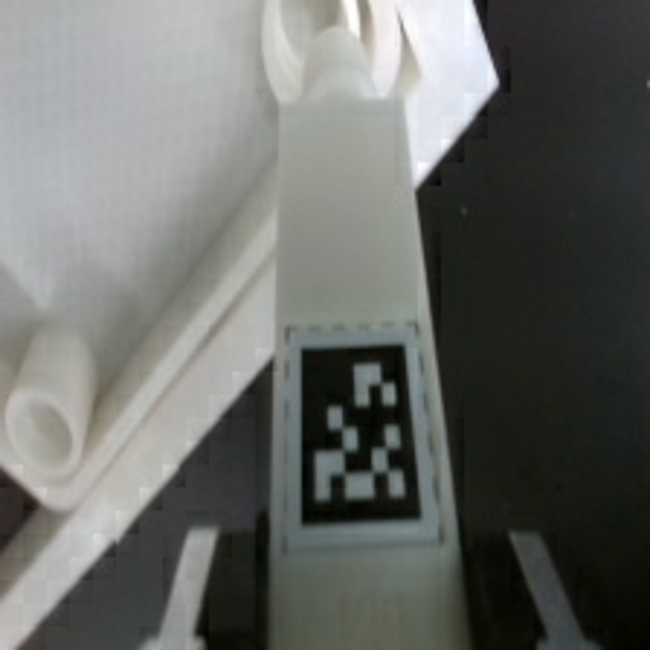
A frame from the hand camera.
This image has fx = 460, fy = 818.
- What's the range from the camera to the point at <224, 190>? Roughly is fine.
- 0.20m
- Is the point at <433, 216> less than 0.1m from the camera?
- No
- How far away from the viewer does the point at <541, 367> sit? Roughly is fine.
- 0.25m
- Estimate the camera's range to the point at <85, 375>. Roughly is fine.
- 0.23m
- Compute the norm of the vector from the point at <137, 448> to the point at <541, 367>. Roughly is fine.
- 0.21m
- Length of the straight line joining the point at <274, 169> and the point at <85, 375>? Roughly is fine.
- 0.11m
